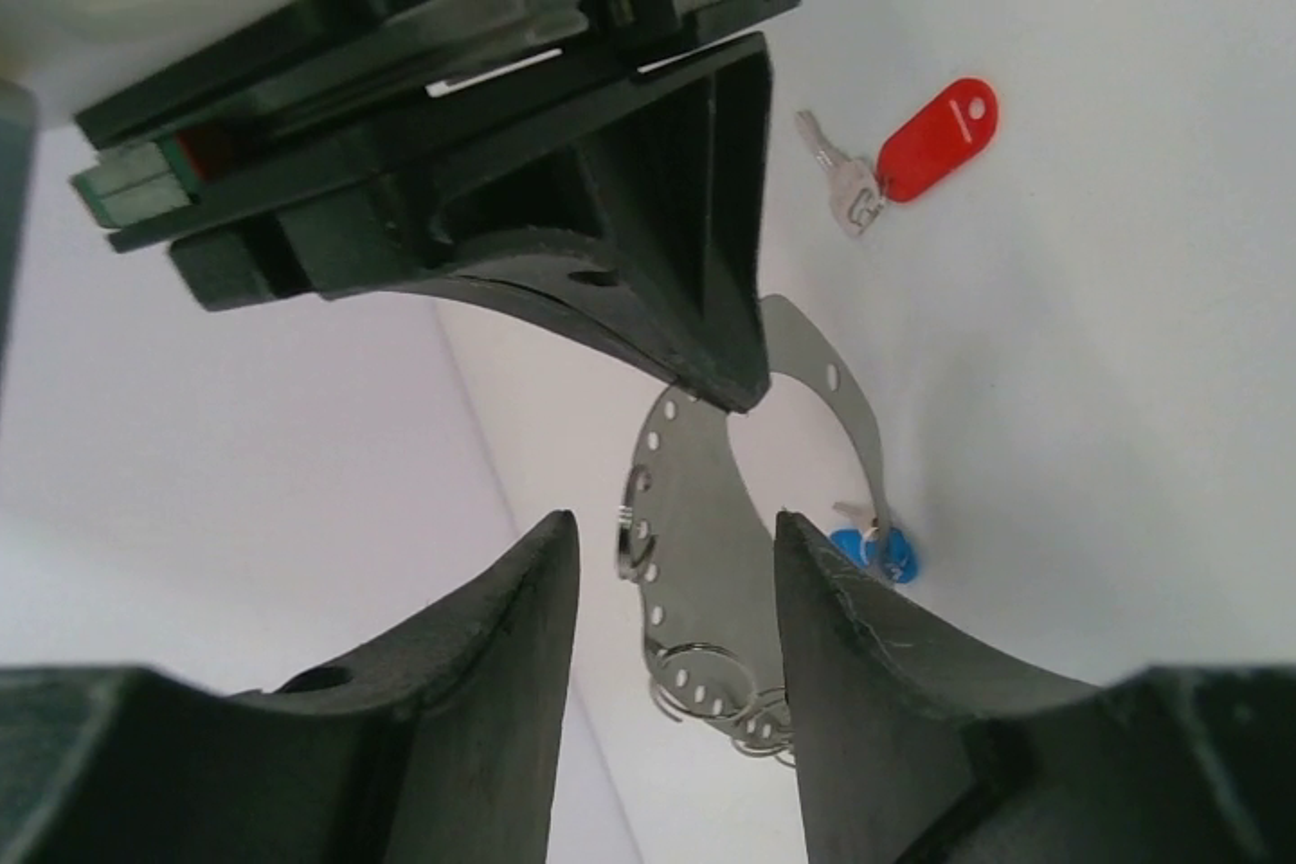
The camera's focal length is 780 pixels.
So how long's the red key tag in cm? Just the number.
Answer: 4.5
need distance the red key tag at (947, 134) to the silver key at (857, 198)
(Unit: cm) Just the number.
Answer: 4.3
